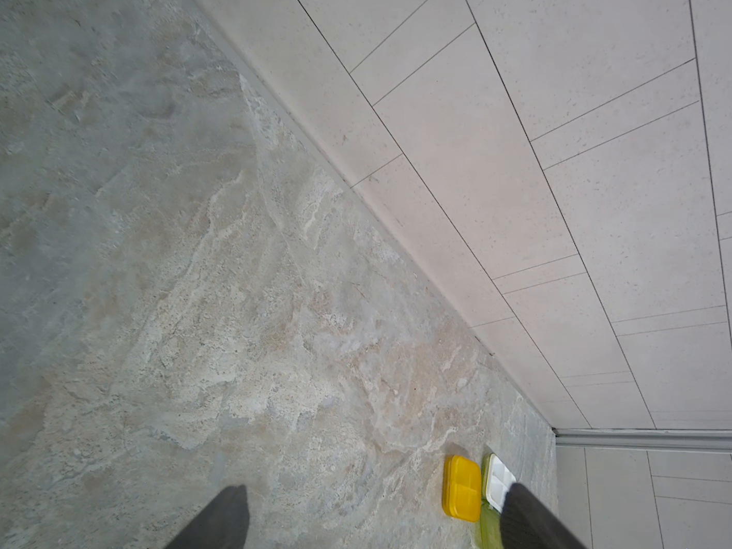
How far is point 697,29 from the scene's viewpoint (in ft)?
0.889

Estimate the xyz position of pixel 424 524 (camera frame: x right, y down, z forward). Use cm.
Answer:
(6.8, 27.1, 38.0)

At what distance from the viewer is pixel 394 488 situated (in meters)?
0.359

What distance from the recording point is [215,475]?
0.780 feet

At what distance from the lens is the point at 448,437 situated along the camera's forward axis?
0.458m

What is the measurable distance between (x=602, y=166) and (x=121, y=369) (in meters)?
0.451

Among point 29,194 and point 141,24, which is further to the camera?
point 141,24

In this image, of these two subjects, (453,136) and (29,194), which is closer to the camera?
(29,194)

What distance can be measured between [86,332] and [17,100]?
13.6cm

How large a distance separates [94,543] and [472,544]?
1.436 feet

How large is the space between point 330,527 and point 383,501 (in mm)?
73

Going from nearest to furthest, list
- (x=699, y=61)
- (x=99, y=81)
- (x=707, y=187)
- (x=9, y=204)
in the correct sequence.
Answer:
(x=9, y=204), (x=99, y=81), (x=699, y=61), (x=707, y=187)

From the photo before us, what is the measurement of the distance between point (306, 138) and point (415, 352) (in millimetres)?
276

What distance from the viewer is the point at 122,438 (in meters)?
0.207

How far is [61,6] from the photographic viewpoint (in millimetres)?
251

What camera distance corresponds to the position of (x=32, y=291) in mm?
198

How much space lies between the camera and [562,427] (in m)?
0.797

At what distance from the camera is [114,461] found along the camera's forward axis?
7.91 inches

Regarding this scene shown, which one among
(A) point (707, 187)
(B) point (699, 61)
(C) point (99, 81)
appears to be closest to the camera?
(C) point (99, 81)

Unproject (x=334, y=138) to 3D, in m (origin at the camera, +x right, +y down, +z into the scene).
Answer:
(-0.037, -0.148, 0.420)

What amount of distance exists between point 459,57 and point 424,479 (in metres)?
0.422

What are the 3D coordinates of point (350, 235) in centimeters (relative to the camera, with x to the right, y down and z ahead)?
(-1.8, -4.0, 41.0)
